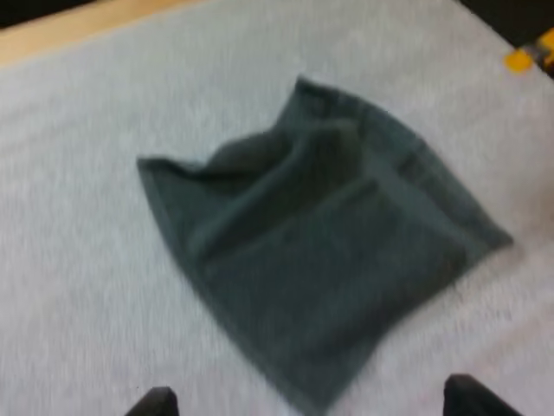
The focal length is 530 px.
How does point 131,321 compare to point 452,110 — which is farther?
point 452,110

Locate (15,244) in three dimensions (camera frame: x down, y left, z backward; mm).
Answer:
(21, 211, -409)

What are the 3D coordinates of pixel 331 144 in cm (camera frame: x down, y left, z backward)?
(-6.6, -3.8, -47.4)

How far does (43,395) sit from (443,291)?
0.309 metres

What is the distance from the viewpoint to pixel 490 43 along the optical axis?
23.86 inches

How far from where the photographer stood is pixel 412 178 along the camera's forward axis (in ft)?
1.589

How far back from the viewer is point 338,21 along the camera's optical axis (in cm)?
57.8

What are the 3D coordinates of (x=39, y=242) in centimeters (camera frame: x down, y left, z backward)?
(1.9, 19.4, -41.2)

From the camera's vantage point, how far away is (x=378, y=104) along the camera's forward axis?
53.7 cm

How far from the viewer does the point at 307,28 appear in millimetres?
563

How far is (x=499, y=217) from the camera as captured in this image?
19.35 inches

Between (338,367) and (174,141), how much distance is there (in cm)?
24.2

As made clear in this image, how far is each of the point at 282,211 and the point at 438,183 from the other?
15.2 centimetres

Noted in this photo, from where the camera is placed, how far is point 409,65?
22.55 inches

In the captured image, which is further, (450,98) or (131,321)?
(450,98)

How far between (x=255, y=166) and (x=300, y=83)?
0.109 metres

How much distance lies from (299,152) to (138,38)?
194 millimetres

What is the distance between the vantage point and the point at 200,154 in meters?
0.475

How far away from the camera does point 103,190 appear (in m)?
0.438

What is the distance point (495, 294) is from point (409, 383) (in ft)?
0.373

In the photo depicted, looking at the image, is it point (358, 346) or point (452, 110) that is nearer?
point (358, 346)
